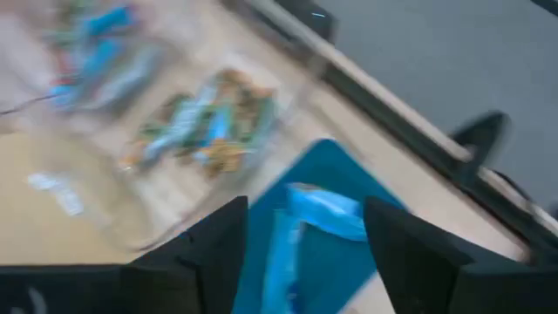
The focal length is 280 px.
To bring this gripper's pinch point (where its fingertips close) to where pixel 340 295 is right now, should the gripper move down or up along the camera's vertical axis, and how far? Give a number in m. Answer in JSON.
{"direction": "down", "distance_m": 0.111}

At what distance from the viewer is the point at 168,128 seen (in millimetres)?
350

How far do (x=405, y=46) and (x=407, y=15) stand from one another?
0.178 meters

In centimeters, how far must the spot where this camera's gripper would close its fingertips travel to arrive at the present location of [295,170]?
19.3

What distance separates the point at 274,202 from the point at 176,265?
0.854 feet

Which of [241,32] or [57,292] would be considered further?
[241,32]

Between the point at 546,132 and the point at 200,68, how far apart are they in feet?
4.925

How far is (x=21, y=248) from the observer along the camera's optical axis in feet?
1.103

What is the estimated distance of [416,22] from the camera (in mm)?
1369

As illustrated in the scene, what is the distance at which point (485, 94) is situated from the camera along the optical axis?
1264mm

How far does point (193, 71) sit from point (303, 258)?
282mm

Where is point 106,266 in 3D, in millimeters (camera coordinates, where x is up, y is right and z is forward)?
(-14, -22, 36)

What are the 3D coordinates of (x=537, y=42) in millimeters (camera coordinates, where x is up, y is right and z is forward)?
(548, 1202, 1312)

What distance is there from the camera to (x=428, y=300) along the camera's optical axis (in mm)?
68

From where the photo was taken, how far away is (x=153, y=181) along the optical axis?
35.2cm

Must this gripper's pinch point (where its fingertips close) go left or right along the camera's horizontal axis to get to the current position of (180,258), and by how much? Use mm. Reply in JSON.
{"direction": "left", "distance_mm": 32}

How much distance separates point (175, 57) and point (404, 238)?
399mm

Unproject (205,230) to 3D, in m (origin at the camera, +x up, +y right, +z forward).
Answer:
(-0.019, -0.020, 0.075)

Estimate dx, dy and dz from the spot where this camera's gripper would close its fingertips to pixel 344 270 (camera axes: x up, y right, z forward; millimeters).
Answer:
(-104, 61, 201)

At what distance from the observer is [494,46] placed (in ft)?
4.322

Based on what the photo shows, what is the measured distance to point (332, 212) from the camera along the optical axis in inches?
12.35

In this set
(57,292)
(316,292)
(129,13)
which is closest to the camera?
(57,292)

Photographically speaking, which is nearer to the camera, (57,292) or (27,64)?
(57,292)

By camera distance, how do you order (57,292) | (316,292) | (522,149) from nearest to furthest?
1. (57,292)
2. (316,292)
3. (522,149)

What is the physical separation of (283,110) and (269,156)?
64 mm

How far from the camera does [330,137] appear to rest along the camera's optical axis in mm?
358
